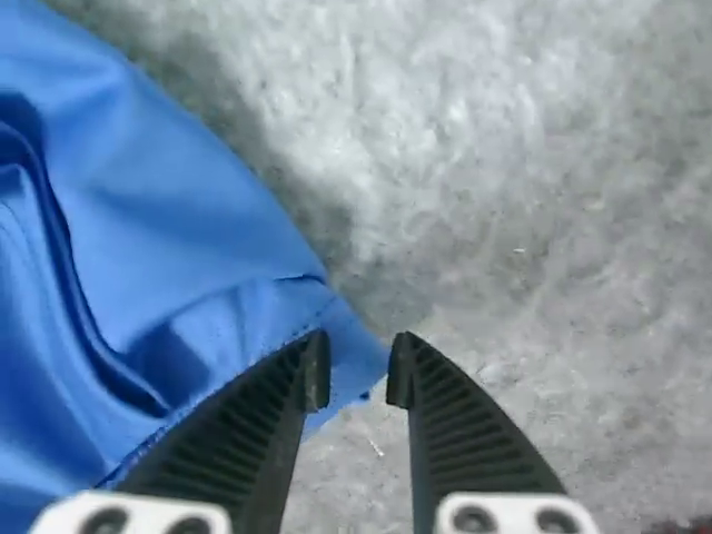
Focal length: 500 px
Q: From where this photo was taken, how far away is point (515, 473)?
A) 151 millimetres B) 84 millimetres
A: B)
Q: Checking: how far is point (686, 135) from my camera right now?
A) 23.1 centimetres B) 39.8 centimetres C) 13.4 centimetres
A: C)
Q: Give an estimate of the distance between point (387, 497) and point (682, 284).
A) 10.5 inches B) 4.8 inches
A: B)
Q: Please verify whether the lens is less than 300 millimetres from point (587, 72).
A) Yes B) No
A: A)
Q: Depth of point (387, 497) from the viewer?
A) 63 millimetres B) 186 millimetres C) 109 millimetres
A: B)
